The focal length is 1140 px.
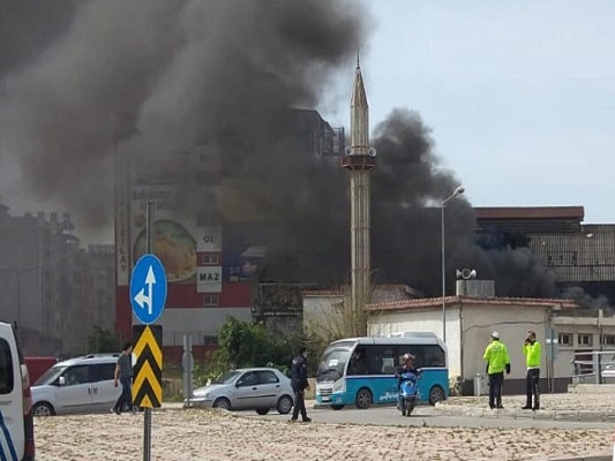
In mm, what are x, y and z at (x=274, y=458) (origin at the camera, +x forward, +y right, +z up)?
(14138, -416, -2831)

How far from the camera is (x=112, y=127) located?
61.5 meters

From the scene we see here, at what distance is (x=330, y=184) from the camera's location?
69.5 m

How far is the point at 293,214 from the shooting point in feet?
222

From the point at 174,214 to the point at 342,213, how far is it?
10057 mm

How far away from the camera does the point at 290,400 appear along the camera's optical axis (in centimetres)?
2972

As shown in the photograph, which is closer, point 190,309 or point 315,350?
point 315,350

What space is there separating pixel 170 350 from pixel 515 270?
70.4ft

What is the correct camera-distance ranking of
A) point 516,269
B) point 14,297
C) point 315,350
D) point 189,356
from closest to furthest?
point 189,356 → point 315,350 → point 14,297 → point 516,269

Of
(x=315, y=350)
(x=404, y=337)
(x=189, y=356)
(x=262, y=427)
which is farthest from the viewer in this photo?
(x=315, y=350)

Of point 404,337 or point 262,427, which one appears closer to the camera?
point 262,427

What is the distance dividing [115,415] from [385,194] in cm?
4722

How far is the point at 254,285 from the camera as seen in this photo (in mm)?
68661

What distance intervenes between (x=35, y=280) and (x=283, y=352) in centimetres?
1563

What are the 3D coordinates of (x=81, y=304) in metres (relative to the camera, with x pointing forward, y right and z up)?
(66.89, -13.27, -4.37)

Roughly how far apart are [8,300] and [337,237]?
66.0ft

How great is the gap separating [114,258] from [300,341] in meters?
21.4

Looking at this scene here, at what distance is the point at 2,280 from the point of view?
58693 mm

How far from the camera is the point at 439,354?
3259cm

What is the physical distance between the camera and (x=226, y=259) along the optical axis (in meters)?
69.4

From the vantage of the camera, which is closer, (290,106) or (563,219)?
(290,106)

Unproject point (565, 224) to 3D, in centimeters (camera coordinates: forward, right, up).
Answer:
(7938, 1808, 44)

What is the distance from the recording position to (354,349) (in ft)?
102
